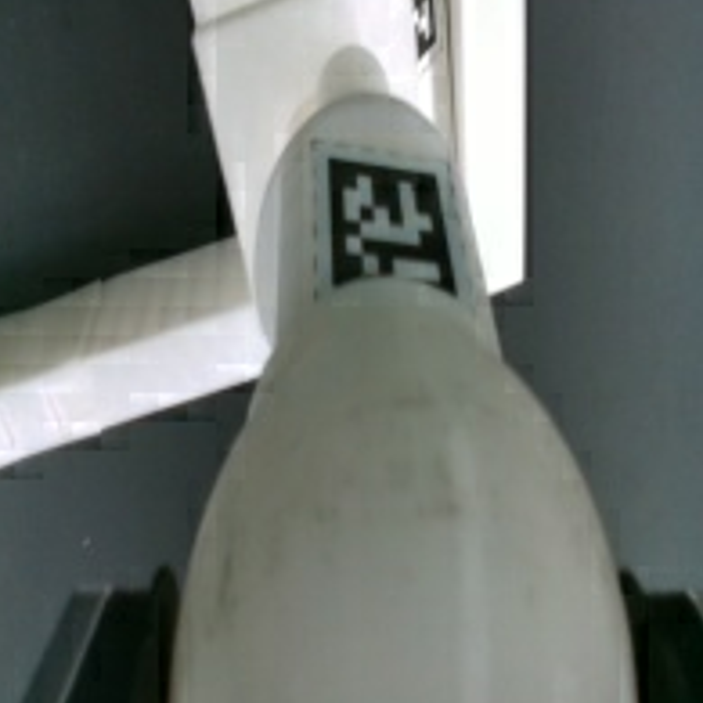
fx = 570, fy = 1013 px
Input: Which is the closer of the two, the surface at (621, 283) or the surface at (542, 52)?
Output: surface at (542, 52)
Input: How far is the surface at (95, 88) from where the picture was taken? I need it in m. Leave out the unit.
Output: 0.214
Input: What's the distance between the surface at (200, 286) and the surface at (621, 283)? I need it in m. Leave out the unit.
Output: 0.186
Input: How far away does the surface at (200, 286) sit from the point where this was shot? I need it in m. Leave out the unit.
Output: 0.227
